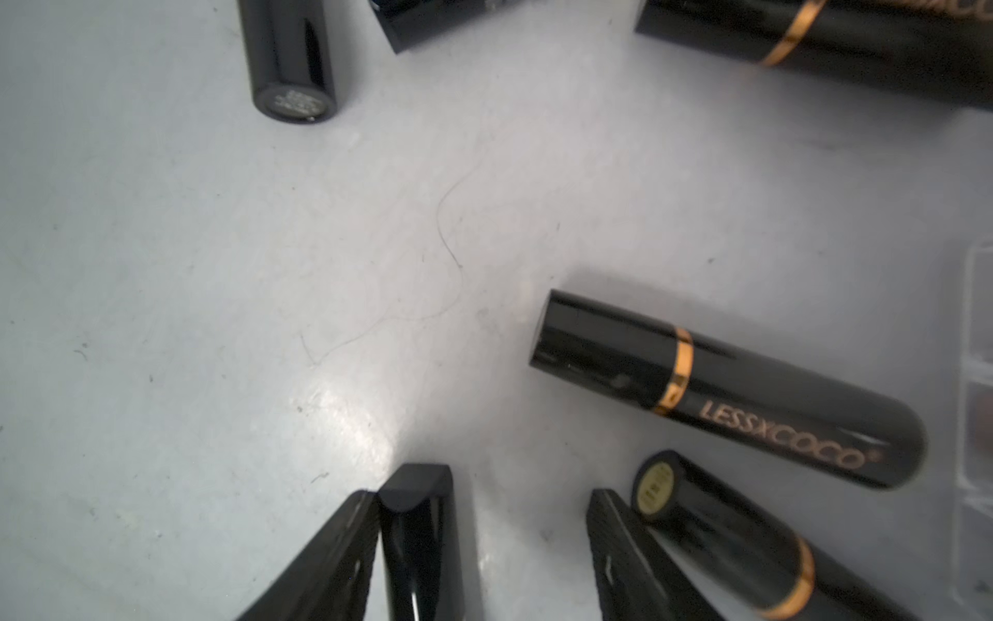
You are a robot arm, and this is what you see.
Measured against the claw, the black lipstick at (422,531) lies left.
For the jaws to reach the lipsticks at (725,392), they need to travel 5 centimetres right, 4 centimetres up and 0 centimetres back.
From the lens, the black lipstick at (422,531) is about 8 centimetres away.
